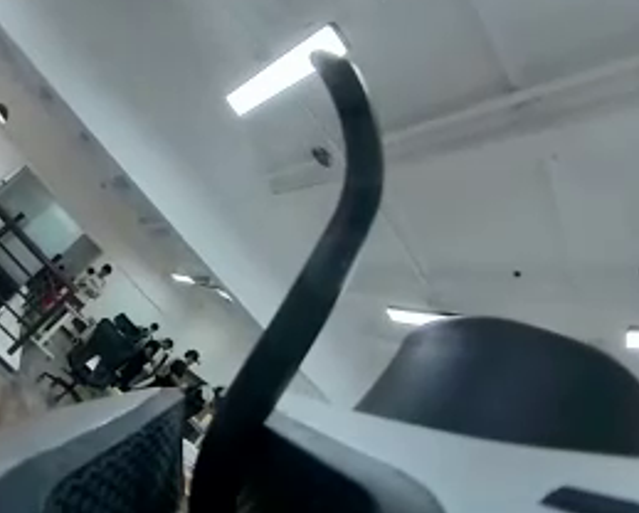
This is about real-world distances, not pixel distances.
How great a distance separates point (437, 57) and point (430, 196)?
131.6 centimetres

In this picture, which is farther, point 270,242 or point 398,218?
point 270,242

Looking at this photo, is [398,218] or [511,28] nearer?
[511,28]

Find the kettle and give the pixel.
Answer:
(304, 287)

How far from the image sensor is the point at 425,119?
3158mm

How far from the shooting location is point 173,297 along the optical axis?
18.101 ft

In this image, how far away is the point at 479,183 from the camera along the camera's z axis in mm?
3262

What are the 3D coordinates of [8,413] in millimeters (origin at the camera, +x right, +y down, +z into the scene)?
(-2143, 1266, 2032)

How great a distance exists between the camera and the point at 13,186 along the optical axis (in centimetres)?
429.7

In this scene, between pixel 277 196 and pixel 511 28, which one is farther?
pixel 277 196

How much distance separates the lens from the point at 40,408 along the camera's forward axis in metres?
2.645

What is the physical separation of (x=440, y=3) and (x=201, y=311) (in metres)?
5.153

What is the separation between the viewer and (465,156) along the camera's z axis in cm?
314.9

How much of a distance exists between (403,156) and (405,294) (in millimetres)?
2032

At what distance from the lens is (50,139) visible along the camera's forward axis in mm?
4356

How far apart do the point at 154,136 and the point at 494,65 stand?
3.346 meters

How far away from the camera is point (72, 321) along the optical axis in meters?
4.583

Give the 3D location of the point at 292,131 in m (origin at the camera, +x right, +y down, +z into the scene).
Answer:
(-0.257, -1.374, 4.026)
